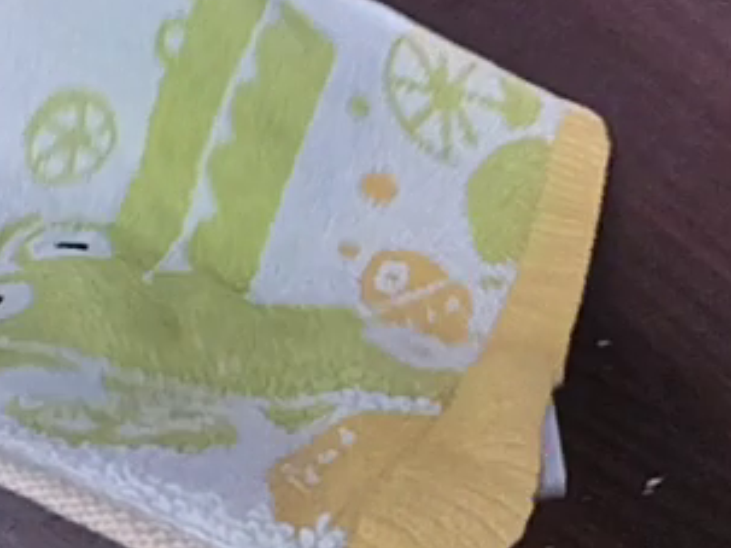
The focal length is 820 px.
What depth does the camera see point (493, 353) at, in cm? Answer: 21.2 centimeters
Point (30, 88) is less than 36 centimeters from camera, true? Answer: Yes
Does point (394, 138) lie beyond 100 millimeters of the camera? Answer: Yes
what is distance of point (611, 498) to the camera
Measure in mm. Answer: 245 millimeters
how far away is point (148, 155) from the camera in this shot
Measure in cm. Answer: 22.4 centimeters
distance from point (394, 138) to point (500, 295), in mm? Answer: 58 millimeters
